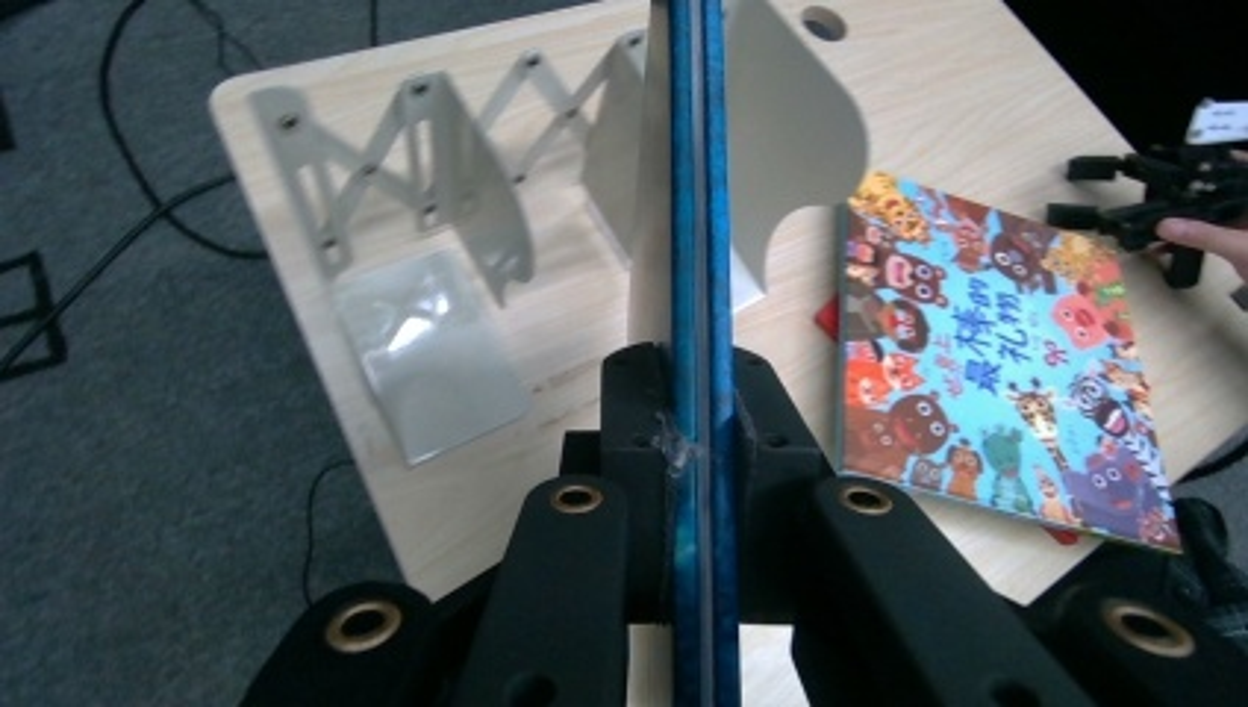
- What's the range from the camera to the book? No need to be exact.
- 45 centimetres
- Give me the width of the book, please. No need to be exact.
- 26 centimetres
